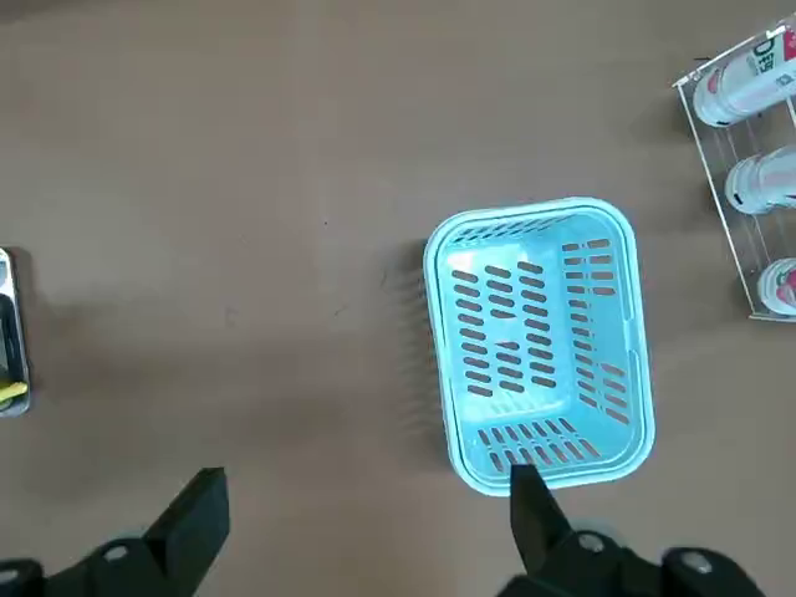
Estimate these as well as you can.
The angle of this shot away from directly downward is 3°.
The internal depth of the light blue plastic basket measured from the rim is 14.8 centimetres.
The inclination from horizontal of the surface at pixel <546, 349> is 3°.
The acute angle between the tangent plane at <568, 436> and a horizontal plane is 84°.
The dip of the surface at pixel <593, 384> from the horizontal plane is 84°.
